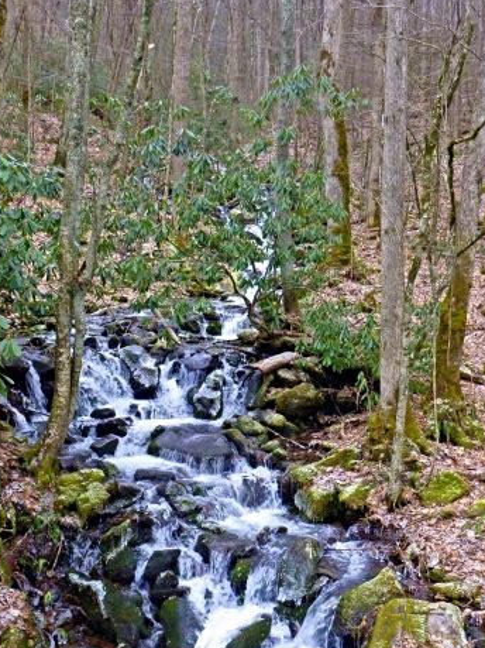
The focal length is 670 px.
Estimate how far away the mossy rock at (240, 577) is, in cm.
665.6
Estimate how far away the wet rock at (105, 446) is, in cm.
876.6
